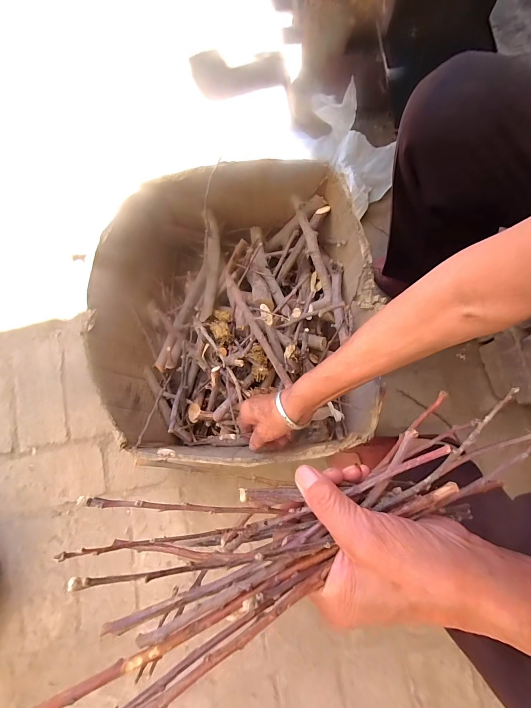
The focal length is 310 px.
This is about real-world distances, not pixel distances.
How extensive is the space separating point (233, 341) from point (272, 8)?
937 millimetres

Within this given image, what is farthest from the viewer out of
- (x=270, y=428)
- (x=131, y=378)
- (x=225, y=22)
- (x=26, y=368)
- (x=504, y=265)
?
(x=225, y=22)

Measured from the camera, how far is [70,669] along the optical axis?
588 millimetres

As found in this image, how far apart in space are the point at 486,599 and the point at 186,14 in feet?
5.616

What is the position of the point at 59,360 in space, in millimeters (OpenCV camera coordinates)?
(-459, 15, 702)

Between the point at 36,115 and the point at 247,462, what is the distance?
1757 millimetres

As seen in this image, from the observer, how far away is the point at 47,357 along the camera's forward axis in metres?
0.701

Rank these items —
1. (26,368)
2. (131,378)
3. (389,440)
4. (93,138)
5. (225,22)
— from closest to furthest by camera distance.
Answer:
1. (131,378)
2. (389,440)
3. (26,368)
4. (225,22)
5. (93,138)

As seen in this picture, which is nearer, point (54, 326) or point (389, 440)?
point (389, 440)

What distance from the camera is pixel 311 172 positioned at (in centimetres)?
51.1

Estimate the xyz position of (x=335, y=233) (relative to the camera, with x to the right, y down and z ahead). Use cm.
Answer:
(12.3, -21.2, 55.4)

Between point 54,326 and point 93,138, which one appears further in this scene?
point 93,138

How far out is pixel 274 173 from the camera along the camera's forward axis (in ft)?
1.708

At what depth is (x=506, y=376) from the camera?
60.5 centimetres

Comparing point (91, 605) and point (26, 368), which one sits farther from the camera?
point (26, 368)

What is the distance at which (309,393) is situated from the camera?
14.36 inches

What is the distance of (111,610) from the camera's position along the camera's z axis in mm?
602

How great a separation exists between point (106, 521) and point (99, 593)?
0.460ft

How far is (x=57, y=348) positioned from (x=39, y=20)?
126.7 centimetres

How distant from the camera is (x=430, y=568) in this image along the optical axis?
6.43 inches

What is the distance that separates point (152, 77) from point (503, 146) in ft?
4.939

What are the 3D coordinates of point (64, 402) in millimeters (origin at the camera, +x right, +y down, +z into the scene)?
(-435, 105, 684)

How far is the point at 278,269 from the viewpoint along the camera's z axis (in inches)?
24.27
